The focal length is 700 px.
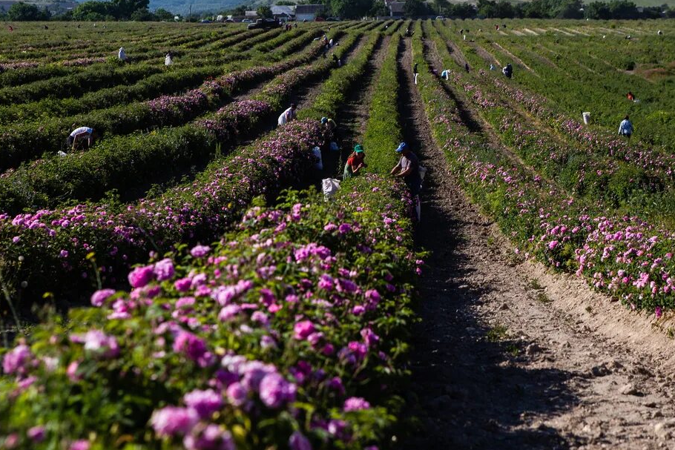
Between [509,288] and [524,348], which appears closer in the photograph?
[524,348]

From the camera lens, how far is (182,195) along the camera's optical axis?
12.3 meters

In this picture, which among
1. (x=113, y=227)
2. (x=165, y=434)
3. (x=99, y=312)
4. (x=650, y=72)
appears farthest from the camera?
(x=650, y=72)

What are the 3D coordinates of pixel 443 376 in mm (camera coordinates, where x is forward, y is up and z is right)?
(7003, -1529, 1068)

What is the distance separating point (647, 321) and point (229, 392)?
283 inches

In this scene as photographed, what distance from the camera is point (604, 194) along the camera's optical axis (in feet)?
54.0

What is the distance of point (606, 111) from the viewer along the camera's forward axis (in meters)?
29.2

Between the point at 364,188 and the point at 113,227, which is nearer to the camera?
the point at 113,227

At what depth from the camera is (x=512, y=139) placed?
2342cm

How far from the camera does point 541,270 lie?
11357 millimetres

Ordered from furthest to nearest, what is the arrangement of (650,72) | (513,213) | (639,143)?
1. (650,72)
2. (639,143)
3. (513,213)

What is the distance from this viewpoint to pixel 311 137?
68.5ft

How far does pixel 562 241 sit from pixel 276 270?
735 cm

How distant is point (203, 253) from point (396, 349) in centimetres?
149

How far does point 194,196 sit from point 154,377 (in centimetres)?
903

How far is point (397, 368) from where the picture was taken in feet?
16.8

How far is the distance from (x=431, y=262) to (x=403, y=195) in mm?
1793

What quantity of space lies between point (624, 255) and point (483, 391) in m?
3.66

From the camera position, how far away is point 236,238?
590 cm

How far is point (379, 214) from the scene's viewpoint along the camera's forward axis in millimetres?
10220

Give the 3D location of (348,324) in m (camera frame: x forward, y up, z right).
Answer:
(4.59, -0.66, 0.07)

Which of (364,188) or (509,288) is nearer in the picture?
(509,288)

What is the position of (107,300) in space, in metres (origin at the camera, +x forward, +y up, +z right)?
(3.78, -0.41, -1.23)
